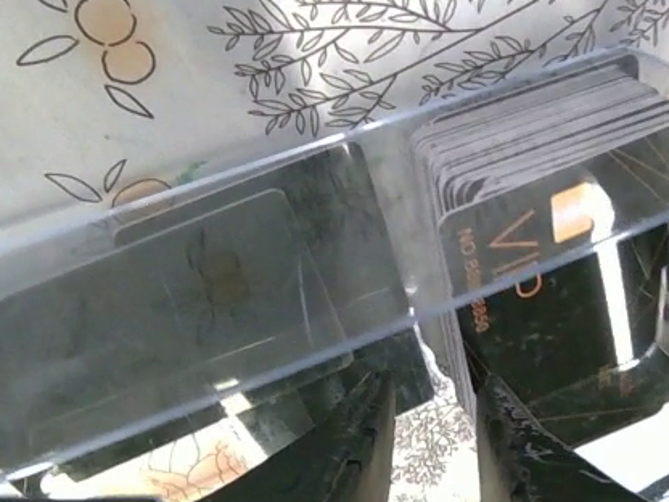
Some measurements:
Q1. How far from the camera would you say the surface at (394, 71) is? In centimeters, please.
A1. 14.8 centimeters or so.

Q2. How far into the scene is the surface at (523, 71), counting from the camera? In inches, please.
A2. Roughly 6.1 inches.

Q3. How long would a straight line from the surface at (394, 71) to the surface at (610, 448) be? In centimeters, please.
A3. approx 18.1 centimeters

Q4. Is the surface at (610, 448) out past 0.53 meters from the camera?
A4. no

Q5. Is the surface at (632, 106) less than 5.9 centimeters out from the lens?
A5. no

